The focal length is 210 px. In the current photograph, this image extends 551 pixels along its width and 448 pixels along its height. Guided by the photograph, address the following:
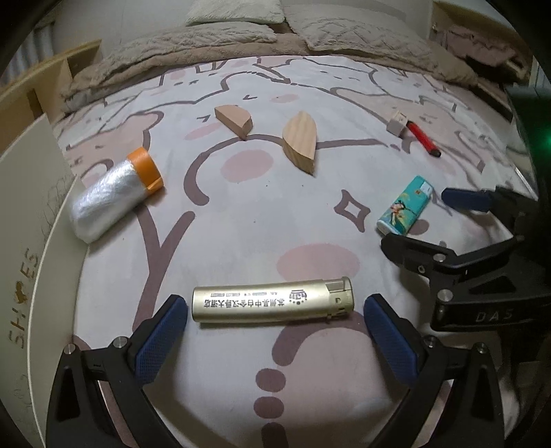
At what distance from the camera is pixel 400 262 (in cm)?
10.9

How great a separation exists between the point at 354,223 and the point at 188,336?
122 millimetres

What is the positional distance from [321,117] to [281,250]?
0.623 feet

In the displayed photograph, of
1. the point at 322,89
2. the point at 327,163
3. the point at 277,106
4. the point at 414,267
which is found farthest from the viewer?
the point at 322,89

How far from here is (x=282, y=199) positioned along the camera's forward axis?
147mm

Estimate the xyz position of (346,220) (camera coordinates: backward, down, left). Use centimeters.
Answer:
(-13.5, -1.1, -4.9)

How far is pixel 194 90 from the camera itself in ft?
1.04

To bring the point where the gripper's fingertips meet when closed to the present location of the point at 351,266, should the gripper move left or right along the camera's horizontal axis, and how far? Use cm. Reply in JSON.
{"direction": "right", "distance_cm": 4.5}

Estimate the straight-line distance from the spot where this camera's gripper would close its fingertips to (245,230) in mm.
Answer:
42

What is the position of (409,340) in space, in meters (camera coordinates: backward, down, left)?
(-0.062, 0.041, -0.053)

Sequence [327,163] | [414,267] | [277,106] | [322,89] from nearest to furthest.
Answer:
[414,267]
[327,163]
[277,106]
[322,89]

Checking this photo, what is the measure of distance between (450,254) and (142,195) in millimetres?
208

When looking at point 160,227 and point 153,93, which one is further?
point 153,93

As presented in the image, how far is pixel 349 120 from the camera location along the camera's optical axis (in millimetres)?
221

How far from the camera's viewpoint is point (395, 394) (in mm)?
71

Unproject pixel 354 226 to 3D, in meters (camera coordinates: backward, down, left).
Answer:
(-0.131, -0.007, -0.053)

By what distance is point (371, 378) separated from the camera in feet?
0.26

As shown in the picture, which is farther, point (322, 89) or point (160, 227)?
point (322, 89)

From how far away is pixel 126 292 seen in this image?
0.11m

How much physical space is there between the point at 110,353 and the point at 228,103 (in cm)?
31.7

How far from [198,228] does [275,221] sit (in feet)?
0.17

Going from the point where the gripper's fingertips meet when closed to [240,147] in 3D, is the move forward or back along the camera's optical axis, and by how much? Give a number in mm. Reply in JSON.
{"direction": "forward", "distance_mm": 59}

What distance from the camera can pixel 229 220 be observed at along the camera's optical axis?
13.9 cm

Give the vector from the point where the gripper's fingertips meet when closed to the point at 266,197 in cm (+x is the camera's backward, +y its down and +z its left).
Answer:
(-1.8, -6.3, 0.5)

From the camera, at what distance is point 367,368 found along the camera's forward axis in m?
0.08

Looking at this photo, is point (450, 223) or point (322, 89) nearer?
point (450, 223)

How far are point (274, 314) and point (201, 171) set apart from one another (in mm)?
136
